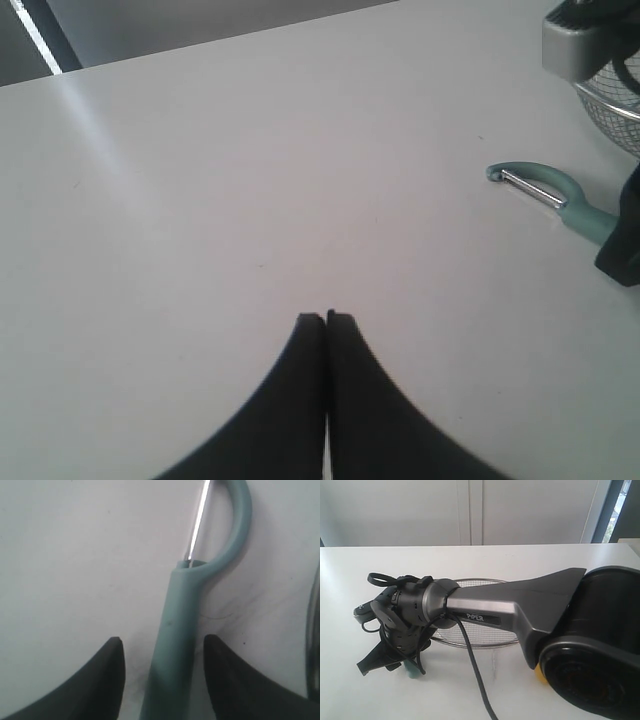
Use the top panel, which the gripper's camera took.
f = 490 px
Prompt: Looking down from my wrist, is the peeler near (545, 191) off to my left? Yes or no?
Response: No

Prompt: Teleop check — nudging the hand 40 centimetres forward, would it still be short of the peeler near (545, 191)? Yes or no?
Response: No

